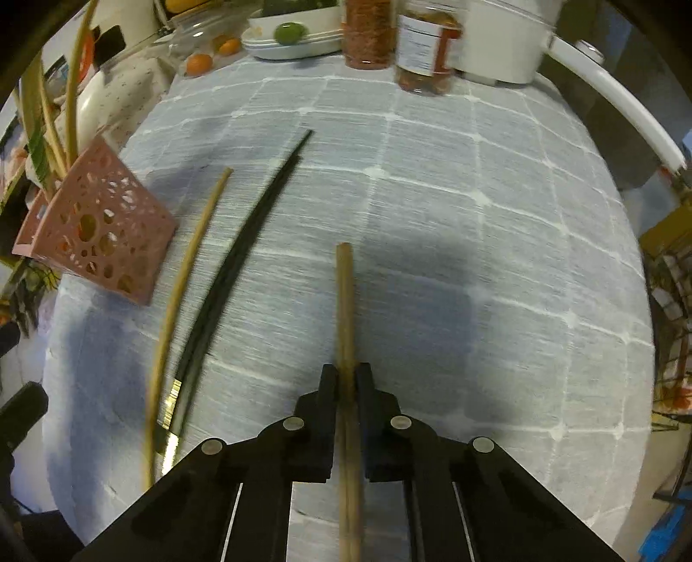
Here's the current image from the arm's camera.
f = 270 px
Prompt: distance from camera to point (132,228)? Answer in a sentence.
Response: The z-distance from the camera to point (132,228) is 119 mm.

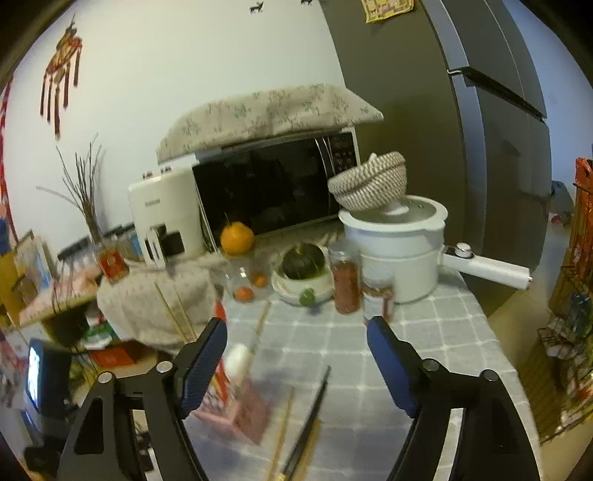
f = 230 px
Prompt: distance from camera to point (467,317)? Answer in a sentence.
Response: The z-distance from the camera to point (467,317) is 351 mm.

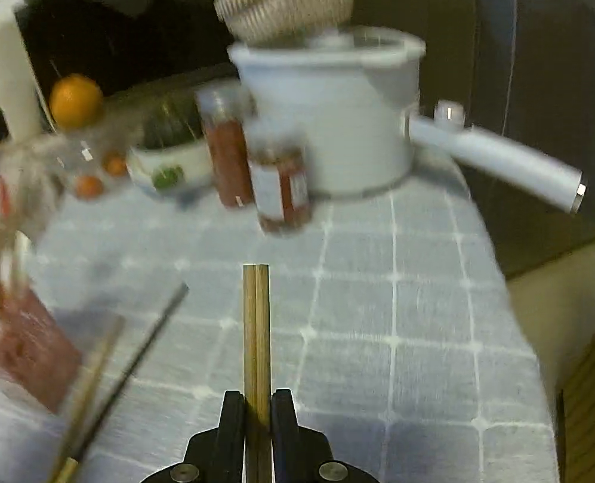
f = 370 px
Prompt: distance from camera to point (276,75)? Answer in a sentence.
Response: The z-distance from the camera to point (276,75) is 353 mm.

